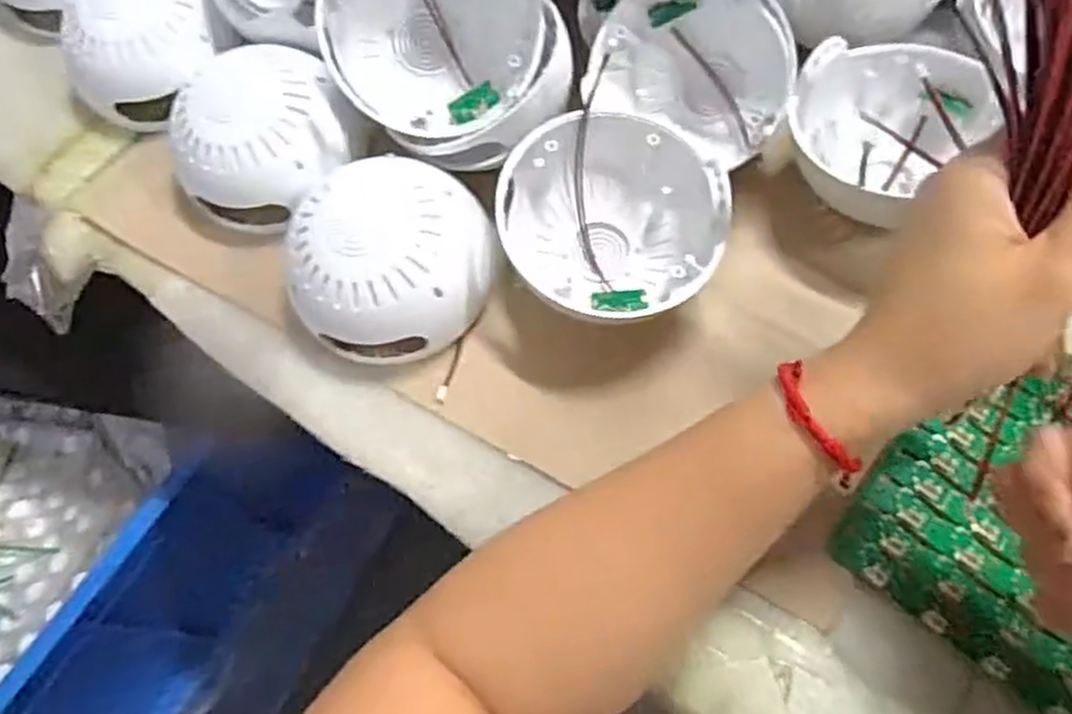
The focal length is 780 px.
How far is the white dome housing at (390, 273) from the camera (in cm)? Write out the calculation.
Endpoints: (285, 260), (498, 260)
True size ≈ 11.7 cm
Size in pixels = 498 - 285 = 213 px
Depth = focal length × true size / size in pixels = 780 × 11.7 / 213 = 42.8 cm
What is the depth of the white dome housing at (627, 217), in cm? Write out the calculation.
Endpoints: (493, 214), (731, 214)
True size ≈ 13.0 cm
Size in pixels = 731 - 493 = 238 px
Depth = focal length × true size / size in pixels = 780 × 13.0 / 238 = 42.6 cm
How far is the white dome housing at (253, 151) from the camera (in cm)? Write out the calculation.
Endpoints: (322, 62), (186, 198)
True size ≈ 11.6 cm
Size in pixels = √((322 - 186)² + (198 - 62)²) = 192 px
Depth = focal length × true size / size in pixels = 780 × 11.6 / 192 = 47.1 cm
